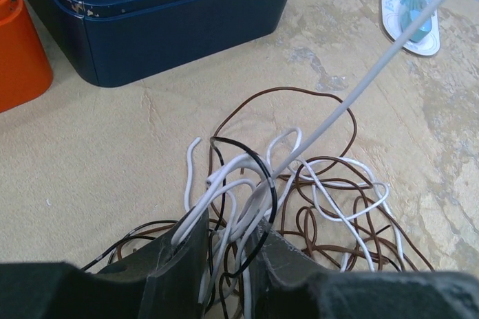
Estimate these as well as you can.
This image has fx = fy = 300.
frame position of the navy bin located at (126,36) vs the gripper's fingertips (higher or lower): higher
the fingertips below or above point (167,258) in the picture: above
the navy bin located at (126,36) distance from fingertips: 0.118 m
